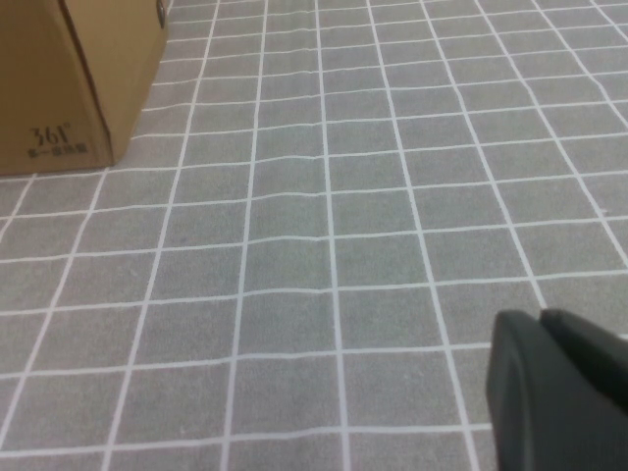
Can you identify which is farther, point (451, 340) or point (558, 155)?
point (558, 155)

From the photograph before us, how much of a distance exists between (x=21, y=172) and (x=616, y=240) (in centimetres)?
35.6

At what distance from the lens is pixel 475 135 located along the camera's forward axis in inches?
15.11

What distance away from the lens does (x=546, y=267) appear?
11.66 inches

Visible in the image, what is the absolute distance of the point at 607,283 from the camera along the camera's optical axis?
0.286 meters

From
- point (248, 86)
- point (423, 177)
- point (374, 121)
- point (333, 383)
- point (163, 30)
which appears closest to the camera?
point (333, 383)

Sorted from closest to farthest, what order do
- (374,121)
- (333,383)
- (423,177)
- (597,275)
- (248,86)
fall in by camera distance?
(333,383), (597,275), (423,177), (374,121), (248,86)

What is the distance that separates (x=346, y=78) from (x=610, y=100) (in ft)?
0.605

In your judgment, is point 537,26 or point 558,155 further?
point 537,26

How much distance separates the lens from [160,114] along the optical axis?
0.437 meters

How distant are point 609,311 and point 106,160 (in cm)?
30.3

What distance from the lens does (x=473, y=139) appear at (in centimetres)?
38.0

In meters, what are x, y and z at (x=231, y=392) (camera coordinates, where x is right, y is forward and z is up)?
(-0.032, 0.257, -0.065)

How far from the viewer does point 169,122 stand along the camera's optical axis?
0.427 m

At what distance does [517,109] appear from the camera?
402 millimetres

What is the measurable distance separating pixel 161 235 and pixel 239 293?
6.8 centimetres

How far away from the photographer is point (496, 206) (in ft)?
1.090

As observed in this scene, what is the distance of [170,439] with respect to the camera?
0.243 metres

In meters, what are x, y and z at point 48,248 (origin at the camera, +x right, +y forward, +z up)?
(-0.145, 0.336, -0.004)

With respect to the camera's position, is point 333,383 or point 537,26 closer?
point 333,383

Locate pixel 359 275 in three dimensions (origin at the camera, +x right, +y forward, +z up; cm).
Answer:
(2.8, 30.2, -1.7)

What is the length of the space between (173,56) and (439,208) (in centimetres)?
29.0

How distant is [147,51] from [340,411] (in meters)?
0.340
